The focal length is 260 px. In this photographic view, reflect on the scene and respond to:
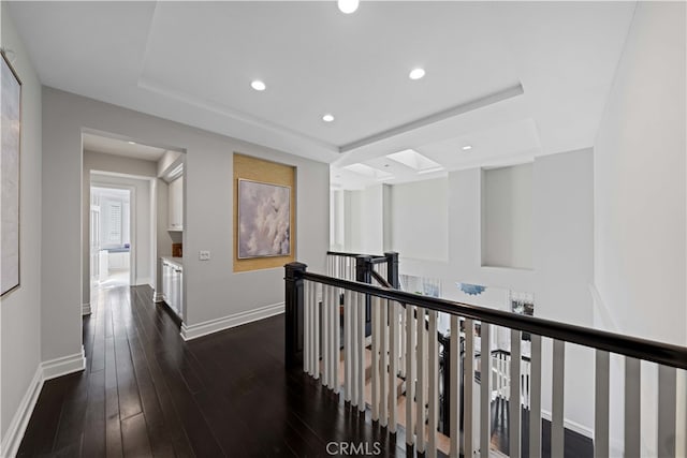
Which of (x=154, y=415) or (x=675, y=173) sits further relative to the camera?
(x=154, y=415)

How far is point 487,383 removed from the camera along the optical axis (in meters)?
1.38

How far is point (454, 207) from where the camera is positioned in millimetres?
6703

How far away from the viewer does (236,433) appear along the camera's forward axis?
1.78 meters

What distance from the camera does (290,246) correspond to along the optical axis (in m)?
4.55

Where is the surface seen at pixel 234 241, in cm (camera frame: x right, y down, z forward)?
(-159, 19, 385)

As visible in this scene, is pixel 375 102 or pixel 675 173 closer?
pixel 675 173

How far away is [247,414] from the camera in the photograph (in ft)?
6.42

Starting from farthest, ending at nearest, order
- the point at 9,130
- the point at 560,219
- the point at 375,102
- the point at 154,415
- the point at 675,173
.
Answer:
the point at 560,219 → the point at 375,102 → the point at 154,415 → the point at 9,130 → the point at 675,173

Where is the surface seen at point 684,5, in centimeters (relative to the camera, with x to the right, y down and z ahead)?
(133, -87, 103)

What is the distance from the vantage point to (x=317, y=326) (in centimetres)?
240

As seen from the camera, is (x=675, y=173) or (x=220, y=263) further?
(x=220, y=263)

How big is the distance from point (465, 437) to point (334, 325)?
1135mm

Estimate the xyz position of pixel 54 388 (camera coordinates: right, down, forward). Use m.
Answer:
(-2.45, 1.35, 2.23)

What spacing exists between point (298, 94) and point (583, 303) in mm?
5612

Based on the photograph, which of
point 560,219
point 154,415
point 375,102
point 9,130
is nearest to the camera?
point 9,130

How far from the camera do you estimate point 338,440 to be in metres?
1.72

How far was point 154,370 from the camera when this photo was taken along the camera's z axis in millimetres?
2541

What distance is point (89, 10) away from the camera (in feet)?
5.21

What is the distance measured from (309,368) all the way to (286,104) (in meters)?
2.86

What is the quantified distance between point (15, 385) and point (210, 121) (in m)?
2.85

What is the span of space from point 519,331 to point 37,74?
3895 mm

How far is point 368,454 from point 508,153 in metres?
5.78
